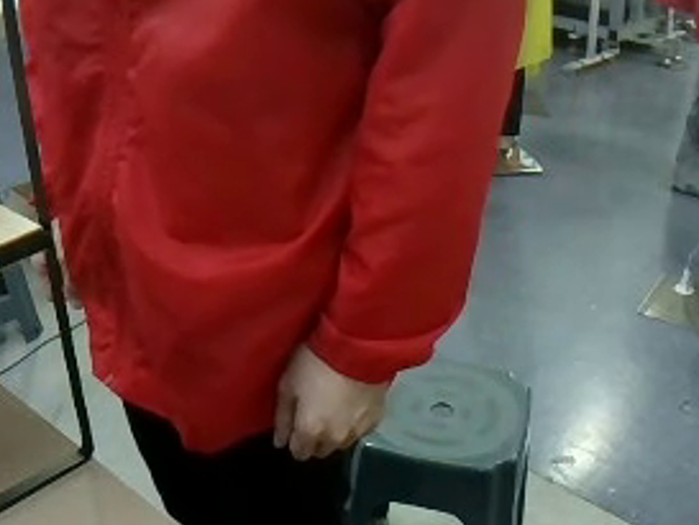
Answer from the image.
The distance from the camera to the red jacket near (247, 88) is 56 cm.
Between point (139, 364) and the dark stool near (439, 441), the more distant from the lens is the dark stool near (439, 441).
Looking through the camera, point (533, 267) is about 258 cm away.
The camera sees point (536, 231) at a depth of 279 cm.
